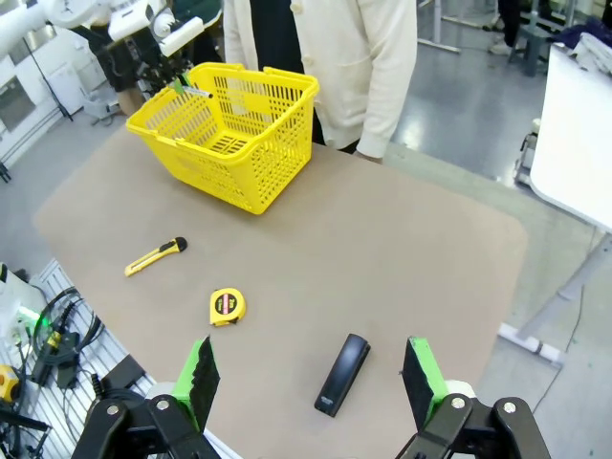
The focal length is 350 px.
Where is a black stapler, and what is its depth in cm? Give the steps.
Position in the image: (342, 373)
Edge pixels: (330, 369), (354, 380)
Size in the image = sqrt((354 - 330)**2 + (380 - 369)**2) = 26 px
Physical size ~ 3.5 cm
Depth = focal length * physical size / size in the image = 350 * 3.5 / 26 = 47.1 cm
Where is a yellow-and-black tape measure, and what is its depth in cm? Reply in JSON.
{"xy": [227, 306], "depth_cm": 54.7}
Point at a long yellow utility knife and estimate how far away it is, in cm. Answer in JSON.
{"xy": [155, 256], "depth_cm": 64.6}
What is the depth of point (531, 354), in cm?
121.7
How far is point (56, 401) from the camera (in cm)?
63.0
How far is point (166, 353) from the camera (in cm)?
53.4
